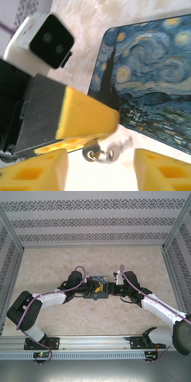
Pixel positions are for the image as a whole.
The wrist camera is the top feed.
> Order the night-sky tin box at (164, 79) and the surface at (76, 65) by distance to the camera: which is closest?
night-sky tin box at (164, 79)
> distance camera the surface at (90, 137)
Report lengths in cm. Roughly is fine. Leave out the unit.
10
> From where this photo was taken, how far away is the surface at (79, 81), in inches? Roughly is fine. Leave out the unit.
16
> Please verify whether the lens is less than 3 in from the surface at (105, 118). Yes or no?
no
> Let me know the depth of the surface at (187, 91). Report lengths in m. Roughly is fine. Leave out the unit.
0.14
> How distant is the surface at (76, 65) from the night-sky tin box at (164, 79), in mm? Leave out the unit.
301
